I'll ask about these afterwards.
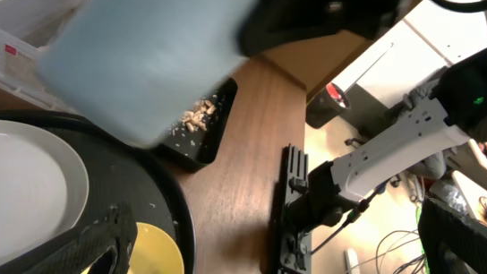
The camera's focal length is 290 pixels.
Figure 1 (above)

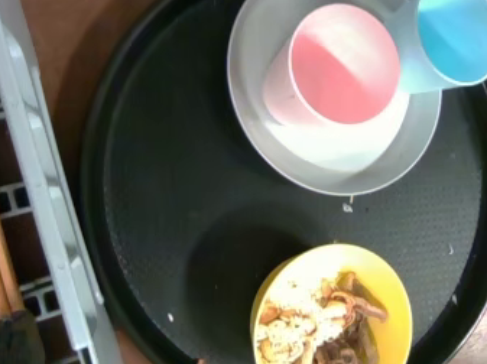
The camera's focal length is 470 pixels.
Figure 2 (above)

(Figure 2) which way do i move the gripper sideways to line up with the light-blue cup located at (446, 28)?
right
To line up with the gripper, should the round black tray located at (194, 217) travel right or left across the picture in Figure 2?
right
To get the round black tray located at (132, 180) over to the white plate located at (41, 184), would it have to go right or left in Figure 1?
left
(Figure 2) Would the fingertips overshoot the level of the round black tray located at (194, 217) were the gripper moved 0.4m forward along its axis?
Yes.
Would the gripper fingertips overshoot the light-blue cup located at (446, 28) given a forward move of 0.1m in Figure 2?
No.
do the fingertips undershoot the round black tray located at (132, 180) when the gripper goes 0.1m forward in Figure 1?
Yes.
